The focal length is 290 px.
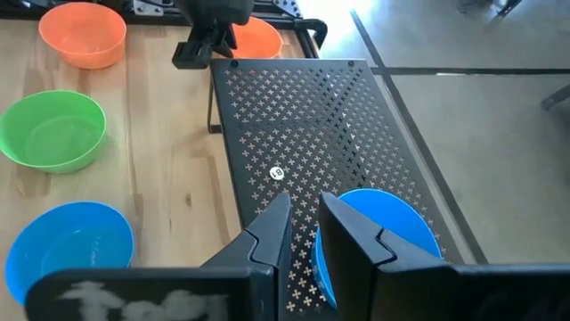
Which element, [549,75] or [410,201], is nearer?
[410,201]

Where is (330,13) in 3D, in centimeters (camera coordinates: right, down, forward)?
(39.3, -119.7, 235.6)

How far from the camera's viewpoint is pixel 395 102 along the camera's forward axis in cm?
205.4

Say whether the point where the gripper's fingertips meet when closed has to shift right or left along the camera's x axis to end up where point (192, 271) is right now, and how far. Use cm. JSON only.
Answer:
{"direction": "left", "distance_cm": 2.2}

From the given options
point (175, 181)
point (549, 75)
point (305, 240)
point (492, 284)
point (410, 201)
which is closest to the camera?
point (492, 284)

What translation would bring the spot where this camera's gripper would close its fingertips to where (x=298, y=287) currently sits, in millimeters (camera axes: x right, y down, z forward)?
(4, 96, 151)

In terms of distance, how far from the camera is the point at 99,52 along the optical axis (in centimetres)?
45.1

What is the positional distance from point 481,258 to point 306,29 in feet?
5.477

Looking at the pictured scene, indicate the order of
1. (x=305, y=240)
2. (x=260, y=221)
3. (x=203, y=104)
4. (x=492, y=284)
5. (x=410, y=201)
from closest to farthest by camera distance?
(x=492, y=284)
(x=260, y=221)
(x=305, y=240)
(x=410, y=201)
(x=203, y=104)

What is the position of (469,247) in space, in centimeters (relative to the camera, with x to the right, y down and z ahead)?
(106.2, 49.4, 162.9)

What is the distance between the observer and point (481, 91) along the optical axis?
240.5 centimetres

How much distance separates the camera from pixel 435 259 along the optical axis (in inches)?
2.41

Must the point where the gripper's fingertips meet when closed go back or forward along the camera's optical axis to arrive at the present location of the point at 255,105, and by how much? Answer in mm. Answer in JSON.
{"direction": "forward", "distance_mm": 231}

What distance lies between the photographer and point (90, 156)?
39.1cm

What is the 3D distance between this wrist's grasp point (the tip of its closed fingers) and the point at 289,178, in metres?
0.200

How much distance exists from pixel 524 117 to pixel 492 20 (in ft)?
4.431

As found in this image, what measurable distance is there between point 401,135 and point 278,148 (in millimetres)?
170

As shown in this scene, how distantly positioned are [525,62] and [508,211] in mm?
1891

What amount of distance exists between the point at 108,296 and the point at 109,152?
0.456m

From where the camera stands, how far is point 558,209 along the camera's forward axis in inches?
77.35

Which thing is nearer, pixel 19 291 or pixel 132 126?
pixel 19 291

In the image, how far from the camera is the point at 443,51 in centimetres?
255.3

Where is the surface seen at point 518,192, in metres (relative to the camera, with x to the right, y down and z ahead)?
(1.606, 0.216, 1.947)

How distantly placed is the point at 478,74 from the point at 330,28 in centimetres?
140.2

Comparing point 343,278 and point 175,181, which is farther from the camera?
point 175,181

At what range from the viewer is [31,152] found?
1.295ft

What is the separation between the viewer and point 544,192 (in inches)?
79.19
